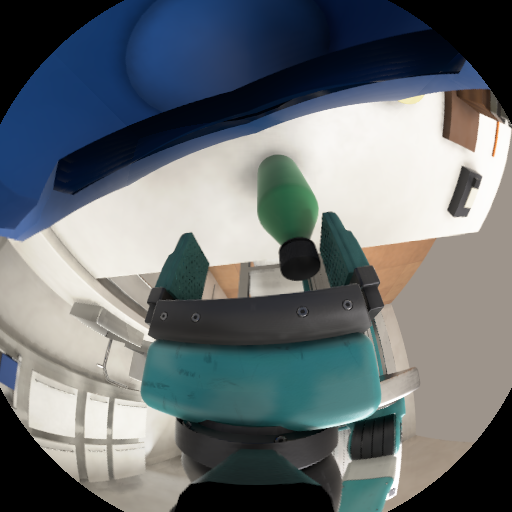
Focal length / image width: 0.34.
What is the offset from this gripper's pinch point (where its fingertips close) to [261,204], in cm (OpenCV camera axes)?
(0.3, -3.4, 1.7)

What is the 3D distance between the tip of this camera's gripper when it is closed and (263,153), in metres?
0.155

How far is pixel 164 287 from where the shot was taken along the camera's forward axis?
0.295 feet

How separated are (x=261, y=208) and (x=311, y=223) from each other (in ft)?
0.150

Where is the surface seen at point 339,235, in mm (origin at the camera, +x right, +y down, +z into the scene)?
(48, -12, 92)

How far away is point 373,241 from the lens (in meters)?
0.329

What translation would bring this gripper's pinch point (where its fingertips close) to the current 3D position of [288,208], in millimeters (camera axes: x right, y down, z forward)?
(23, -25, -1)

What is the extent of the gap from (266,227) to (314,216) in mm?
43

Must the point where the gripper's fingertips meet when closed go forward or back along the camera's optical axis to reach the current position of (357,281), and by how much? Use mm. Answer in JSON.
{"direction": "back", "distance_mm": 60}

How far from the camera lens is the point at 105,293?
0.512m

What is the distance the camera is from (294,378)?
0.044m

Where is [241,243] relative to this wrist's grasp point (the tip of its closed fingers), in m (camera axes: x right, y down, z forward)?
(-0.031, -0.013, 0.211)

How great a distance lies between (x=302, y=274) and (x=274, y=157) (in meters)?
0.165

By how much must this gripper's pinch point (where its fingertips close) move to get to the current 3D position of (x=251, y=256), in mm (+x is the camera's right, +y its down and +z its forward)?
(-12, 13, 239)

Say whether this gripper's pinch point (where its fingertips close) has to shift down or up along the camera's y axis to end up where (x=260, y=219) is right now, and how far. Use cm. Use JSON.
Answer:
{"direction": "up", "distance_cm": 2.2}

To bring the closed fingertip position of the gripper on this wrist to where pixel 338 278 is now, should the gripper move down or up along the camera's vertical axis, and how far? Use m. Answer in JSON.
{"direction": "down", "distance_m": 0.024}

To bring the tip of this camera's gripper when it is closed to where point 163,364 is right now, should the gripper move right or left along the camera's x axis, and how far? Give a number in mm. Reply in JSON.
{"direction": "left", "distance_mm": 39}

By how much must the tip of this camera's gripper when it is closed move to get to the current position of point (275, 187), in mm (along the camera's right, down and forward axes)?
(15, -47, 9)

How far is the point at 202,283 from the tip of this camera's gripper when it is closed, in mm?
55

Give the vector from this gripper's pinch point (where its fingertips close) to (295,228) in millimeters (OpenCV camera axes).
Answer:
(27, -8, -7)
